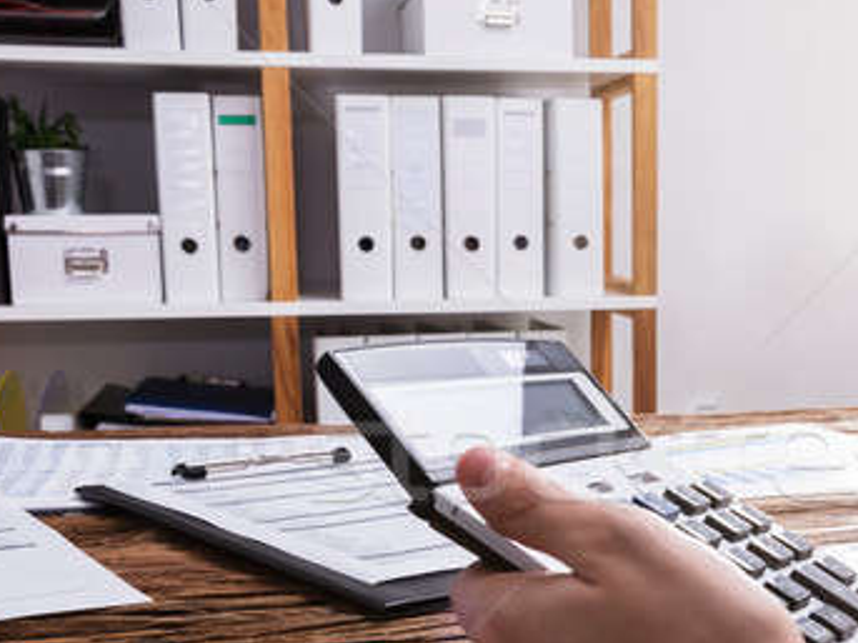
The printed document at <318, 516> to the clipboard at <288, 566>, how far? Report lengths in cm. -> 10.1 cm
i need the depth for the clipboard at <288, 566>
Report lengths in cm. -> 93.0 cm
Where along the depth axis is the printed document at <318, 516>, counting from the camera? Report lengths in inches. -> 40.5 in
